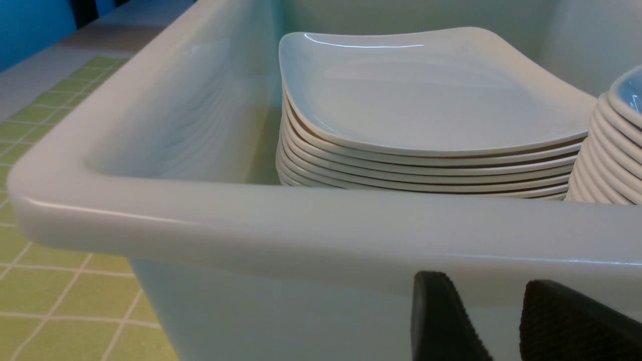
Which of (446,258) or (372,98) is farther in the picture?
(372,98)

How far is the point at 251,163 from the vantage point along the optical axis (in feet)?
1.27

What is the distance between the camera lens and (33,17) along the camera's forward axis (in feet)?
2.49

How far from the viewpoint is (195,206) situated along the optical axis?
0.14 meters

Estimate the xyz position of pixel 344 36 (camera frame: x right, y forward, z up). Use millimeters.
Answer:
(22, 454, 150)

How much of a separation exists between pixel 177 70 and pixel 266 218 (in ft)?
0.49

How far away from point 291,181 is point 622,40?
1.078 feet

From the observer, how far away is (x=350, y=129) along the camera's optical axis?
320mm

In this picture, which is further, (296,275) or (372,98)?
(372,98)

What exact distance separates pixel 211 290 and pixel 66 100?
471 mm

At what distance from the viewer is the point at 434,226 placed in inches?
5.18

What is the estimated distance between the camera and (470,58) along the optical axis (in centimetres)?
42.8

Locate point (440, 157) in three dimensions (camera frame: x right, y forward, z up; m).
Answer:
(0.075, 0.289, 0.019)

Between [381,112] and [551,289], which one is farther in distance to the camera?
[381,112]

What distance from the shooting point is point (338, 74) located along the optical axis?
1.319 ft

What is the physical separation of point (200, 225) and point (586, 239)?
110 millimetres

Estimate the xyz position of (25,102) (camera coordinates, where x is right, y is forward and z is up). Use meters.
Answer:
(-0.352, 0.538, 0.100)

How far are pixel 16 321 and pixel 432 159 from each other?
11.01 inches

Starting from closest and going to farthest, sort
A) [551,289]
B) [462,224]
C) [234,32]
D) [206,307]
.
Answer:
[551,289]
[462,224]
[206,307]
[234,32]

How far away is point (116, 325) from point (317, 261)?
207 millimetres

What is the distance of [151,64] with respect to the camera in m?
0.24

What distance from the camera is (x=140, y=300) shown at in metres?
0.30

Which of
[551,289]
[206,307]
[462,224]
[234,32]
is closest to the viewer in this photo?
[551,289]
